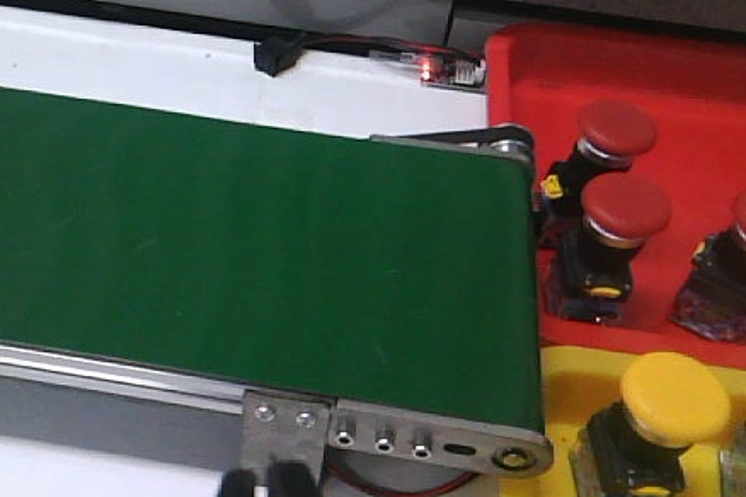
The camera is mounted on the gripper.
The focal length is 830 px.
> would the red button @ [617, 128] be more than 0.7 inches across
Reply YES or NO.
YES.
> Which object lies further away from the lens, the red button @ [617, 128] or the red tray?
The red tray is the more distant one.
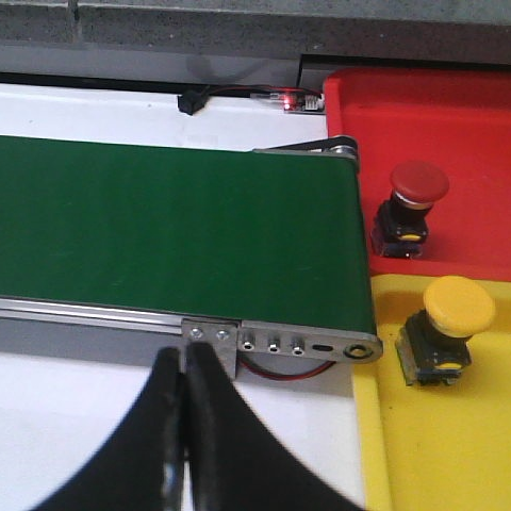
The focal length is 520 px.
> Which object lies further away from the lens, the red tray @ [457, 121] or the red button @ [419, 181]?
The red tray is the more distant one.
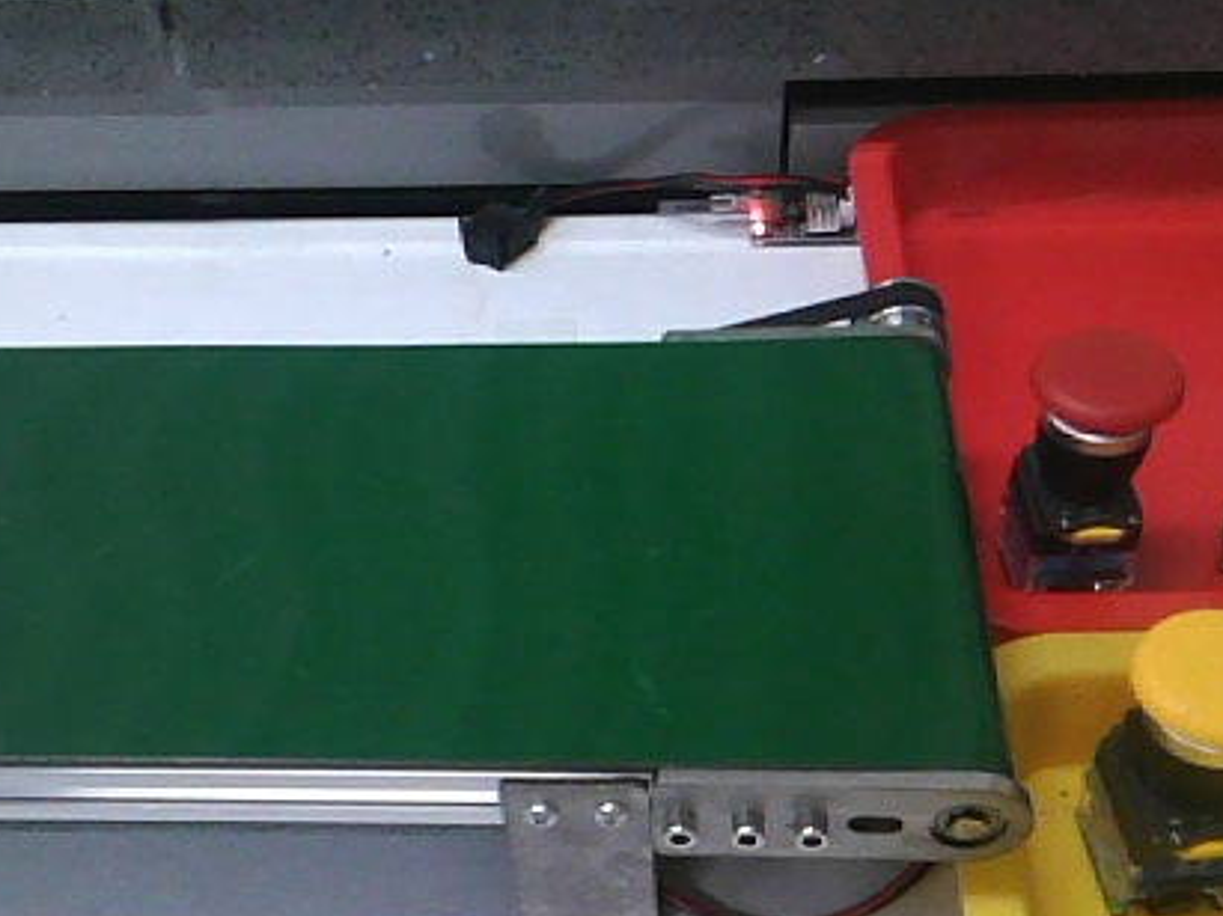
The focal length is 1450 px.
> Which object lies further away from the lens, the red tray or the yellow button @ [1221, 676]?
The red tray is the more distant one.
